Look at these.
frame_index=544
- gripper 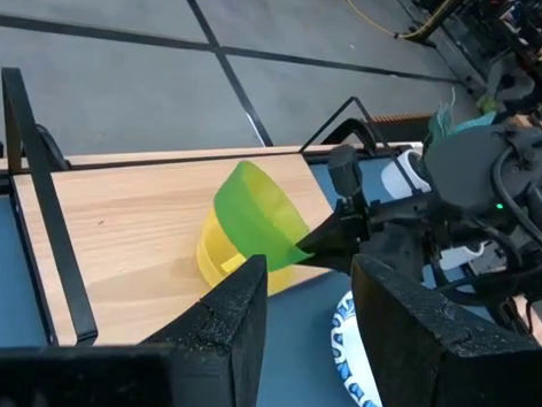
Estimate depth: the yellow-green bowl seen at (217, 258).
about 398 millimetres
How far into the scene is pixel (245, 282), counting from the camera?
about 85 millimetres
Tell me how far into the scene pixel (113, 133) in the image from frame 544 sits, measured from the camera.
about 1443 millimetres
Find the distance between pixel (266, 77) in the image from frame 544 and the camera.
about 2205 millimetres
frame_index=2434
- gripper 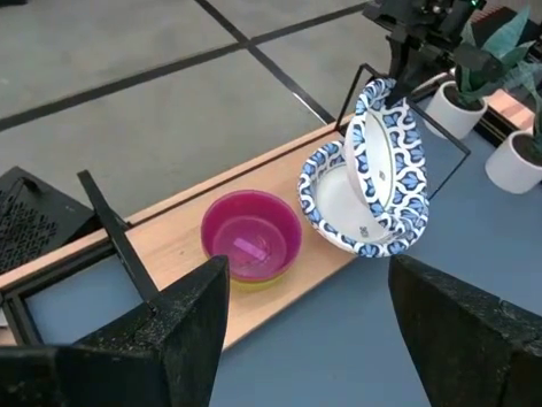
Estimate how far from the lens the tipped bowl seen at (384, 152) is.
about 514 millimetres
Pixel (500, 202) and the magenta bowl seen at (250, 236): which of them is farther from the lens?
pixel (500, 202)
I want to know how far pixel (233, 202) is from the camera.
about 456 millimetres
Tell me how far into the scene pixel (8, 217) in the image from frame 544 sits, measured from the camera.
about 371 millimetres
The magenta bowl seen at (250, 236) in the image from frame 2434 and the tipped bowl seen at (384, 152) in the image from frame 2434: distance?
about 219 millimetres
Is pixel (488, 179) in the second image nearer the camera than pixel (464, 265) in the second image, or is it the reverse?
pixel (464, 265) in the second image
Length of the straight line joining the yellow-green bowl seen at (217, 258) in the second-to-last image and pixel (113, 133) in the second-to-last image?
about 1226 millimetres
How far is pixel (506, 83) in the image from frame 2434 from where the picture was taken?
about 620 millimetres
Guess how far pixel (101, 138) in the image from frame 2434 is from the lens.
about 1599 millimetres
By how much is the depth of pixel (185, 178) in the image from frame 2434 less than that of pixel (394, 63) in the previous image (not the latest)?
1931 millimetres
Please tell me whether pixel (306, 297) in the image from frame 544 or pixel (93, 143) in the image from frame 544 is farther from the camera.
pixel (93, 143) in the image from frame 544
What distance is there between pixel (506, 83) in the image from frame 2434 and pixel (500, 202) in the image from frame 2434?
about 217 millimetres
